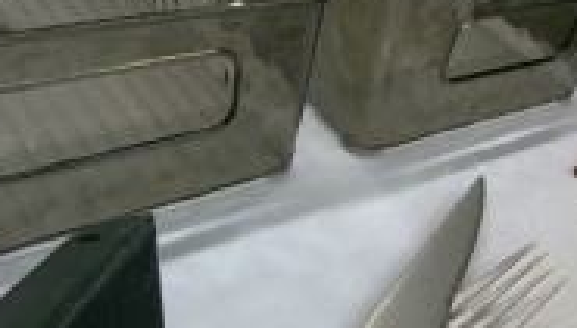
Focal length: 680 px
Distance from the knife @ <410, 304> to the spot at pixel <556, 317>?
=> About 6.1 cm
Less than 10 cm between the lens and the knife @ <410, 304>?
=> No
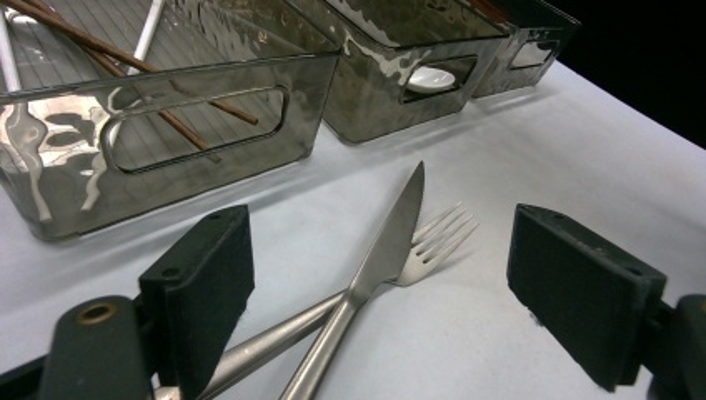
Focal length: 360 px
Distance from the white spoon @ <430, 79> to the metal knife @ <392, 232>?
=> About 13.0 cm
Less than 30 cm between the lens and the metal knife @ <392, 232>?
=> Yes
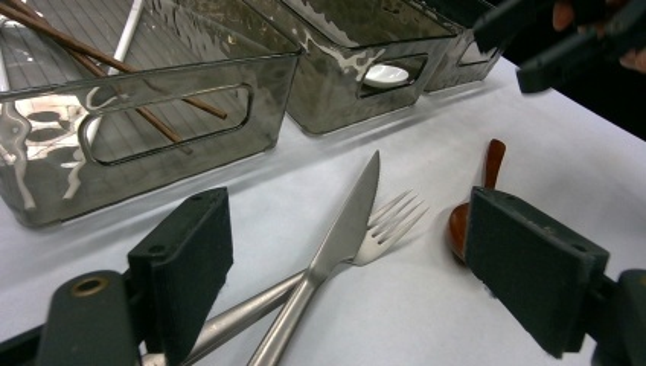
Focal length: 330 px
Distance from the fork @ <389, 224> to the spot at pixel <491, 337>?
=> About 8.7 cm
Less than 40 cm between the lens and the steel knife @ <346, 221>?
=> Yes
